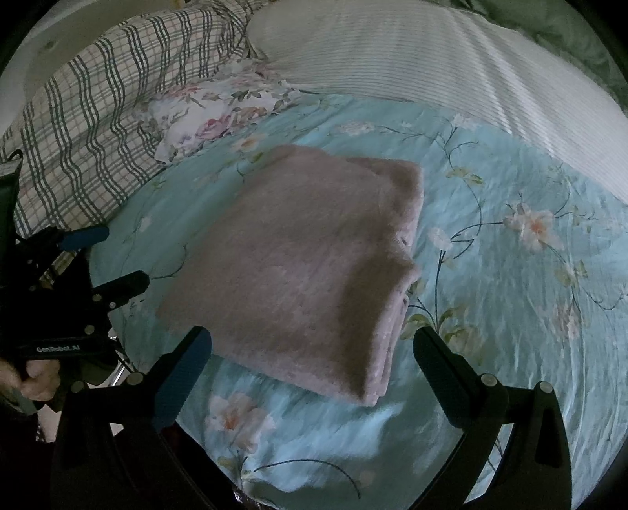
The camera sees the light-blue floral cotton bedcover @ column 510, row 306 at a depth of 0.17 metres.
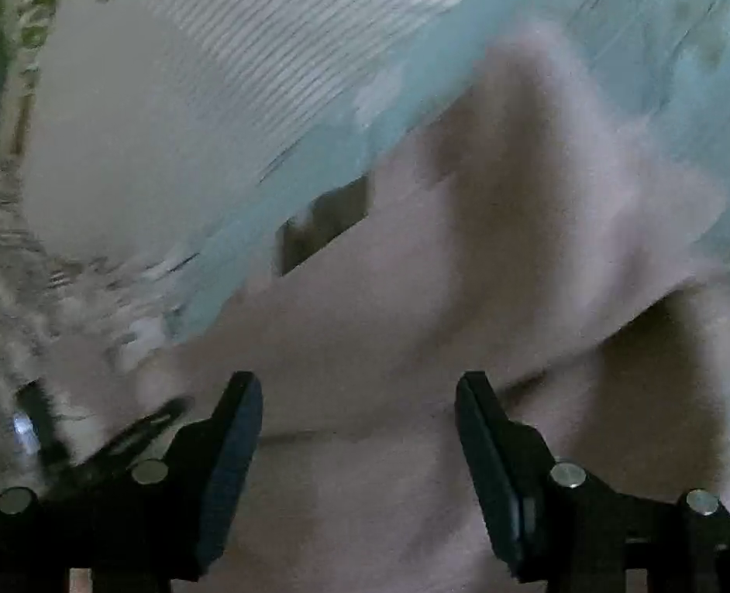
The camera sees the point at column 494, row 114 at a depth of 0.27 metres.
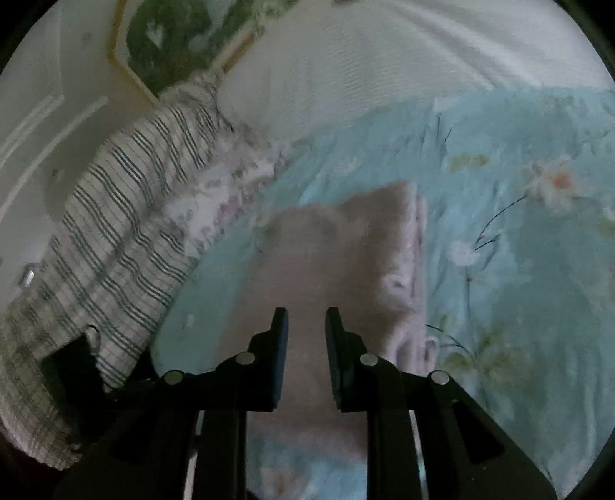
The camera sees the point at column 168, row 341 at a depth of 0.40 metres.
